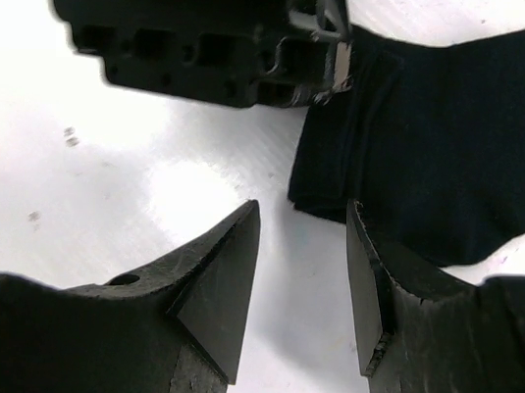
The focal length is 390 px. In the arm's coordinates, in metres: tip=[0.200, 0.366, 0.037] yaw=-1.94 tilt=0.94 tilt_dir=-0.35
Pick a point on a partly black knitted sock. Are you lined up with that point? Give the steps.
Partly black knitted sock: at (467, 142)
Spot straight below the gripper: (304, 210)
Gap right in the image ≈ 0.072 m
Gap up in the image ≈ 0.030 m
Image right, in the arm's axes = (cos(yaw), sin(yaw)) = (cos(-1.94), sin(-1.94)) = (-0.361, -0.933)
Image up, in the arm's axes = (-sin(yaw), cos(yaw)) = (0.933, -0.361)
Move = gap right × image right + gap up × image up = 0.072 × (-0.361, -0.933) + 0.030 × (0.933, -0.361) = (0.002, -0.078) m
New position = tip + move = (0.200, 0.366) + (0.002, -0.078) = (0.202, 0.288) m
Length of the move = √(0.002² + (-0.078)²) = 0.078 m
Lined up (within 0.02 m)? 0.078 ≥ 0.02, so no
